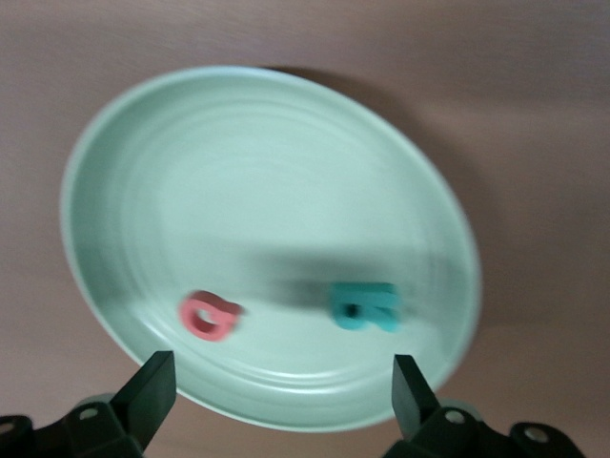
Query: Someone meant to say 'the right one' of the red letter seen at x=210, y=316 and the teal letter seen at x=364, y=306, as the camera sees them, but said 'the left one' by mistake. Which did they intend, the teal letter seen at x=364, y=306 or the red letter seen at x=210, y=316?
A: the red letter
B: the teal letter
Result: B
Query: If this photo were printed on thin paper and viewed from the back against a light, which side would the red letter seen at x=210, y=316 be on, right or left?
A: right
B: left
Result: A
